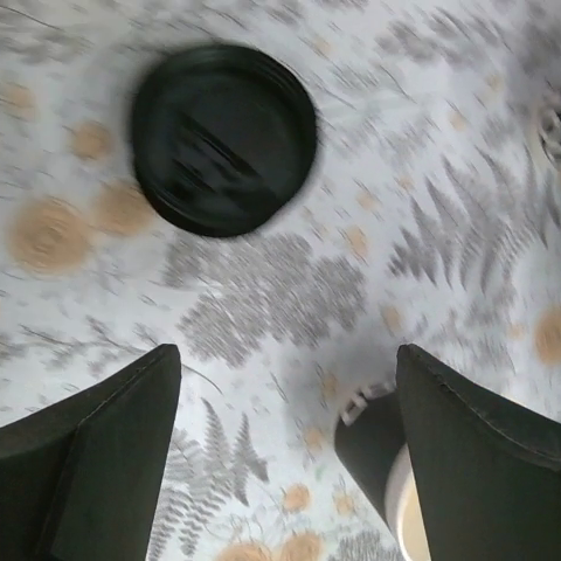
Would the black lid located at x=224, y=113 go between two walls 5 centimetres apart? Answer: Nope.
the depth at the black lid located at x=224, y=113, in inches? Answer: The camera is 9.9 inches from the black lid located at x=224, y=113.
